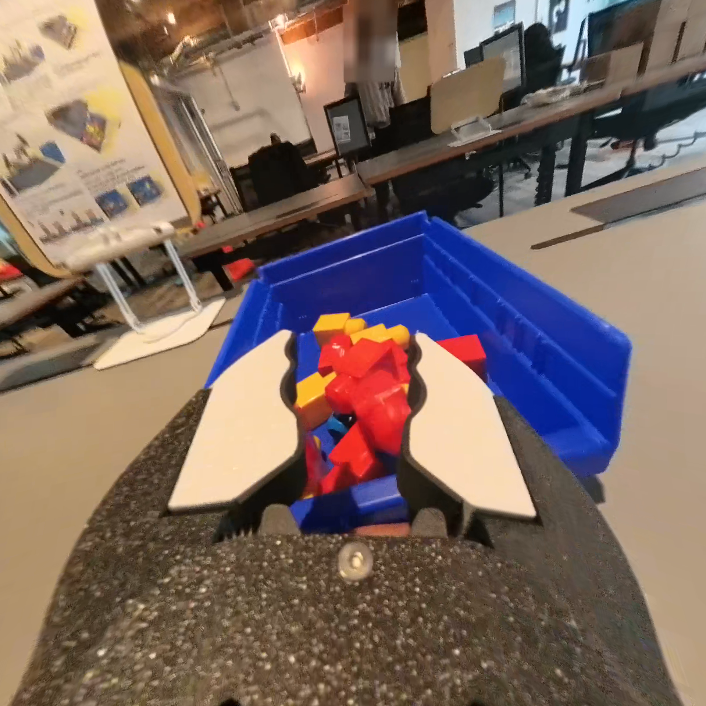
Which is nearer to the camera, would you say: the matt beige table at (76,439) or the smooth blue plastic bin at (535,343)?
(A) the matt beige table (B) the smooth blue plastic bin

B

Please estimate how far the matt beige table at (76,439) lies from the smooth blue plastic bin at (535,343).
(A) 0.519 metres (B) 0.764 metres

A

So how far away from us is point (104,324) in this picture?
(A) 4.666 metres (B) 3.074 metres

B

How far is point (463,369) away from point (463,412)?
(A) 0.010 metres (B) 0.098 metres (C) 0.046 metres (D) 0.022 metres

D

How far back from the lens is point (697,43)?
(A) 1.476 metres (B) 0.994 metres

A

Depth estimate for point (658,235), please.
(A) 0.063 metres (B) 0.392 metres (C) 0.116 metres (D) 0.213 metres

B

